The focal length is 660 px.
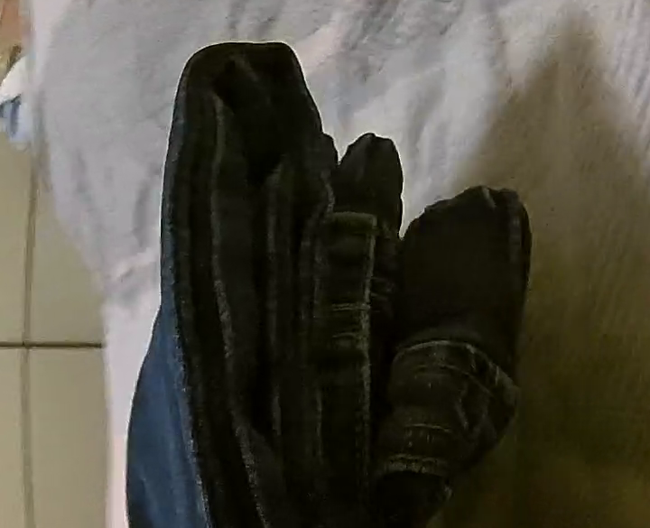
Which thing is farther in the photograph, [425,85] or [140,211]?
[140,211]

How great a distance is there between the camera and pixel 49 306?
200.1 cm

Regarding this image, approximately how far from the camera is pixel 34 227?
6.575ft

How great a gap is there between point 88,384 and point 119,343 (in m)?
1.053

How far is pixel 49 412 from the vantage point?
197.4 centimetres

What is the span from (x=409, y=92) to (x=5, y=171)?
201.3cm

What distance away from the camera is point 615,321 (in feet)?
0.547

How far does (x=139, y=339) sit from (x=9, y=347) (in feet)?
4.228

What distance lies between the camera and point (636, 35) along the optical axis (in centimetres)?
16.0

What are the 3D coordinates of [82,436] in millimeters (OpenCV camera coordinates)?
(-760, 524, 1999)

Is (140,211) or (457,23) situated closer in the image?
(457,23)

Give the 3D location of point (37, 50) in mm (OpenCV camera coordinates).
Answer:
(-361, -285, 794)

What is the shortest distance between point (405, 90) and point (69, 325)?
1942mm

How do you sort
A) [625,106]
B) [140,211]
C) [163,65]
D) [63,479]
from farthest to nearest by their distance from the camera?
1. [63,479]
2. [140,211]
3. [163,65]
4. [625,106]

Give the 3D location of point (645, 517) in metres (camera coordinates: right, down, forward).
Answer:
(0.082, 0.061, 0.151)

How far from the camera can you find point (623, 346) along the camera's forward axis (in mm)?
164

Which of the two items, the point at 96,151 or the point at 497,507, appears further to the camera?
the point at 96,151

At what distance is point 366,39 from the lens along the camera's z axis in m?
0.312

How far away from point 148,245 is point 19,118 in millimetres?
1091

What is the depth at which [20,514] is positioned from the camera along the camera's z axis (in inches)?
75.33

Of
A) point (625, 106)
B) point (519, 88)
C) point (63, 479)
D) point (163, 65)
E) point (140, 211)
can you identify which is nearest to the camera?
point (625, 106)

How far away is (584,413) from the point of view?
6.77 inches

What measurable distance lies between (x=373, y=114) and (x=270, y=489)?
24.1cm
